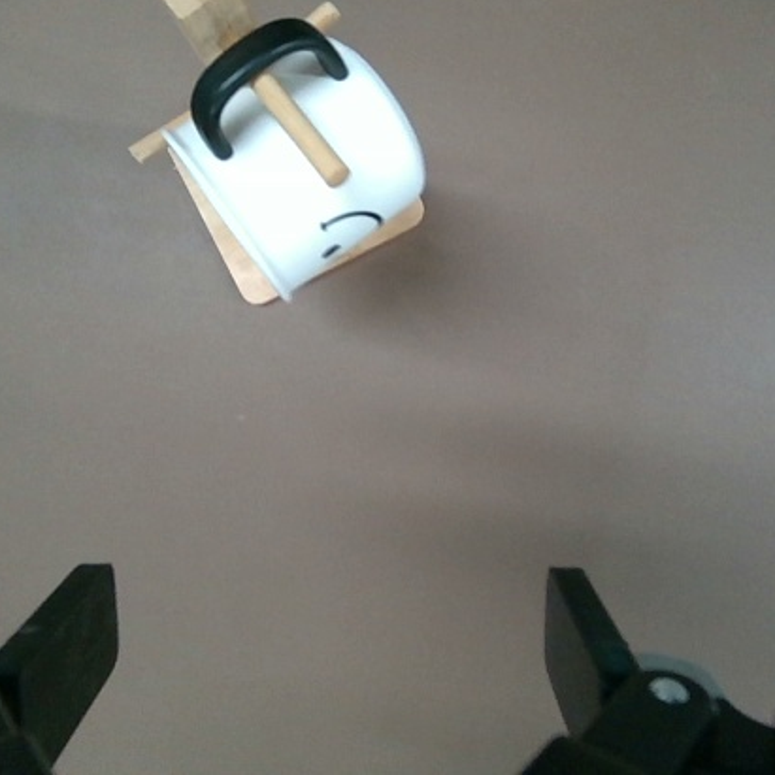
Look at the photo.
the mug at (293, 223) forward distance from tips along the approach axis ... 152 mm
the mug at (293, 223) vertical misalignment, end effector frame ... 94 mm up
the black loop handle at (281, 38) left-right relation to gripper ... Left
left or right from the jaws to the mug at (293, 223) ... Left
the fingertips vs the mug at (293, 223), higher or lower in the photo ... Lower
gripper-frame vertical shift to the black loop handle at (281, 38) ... 160 mm up
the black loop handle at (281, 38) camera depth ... 268 mm
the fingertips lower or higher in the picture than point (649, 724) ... Higher
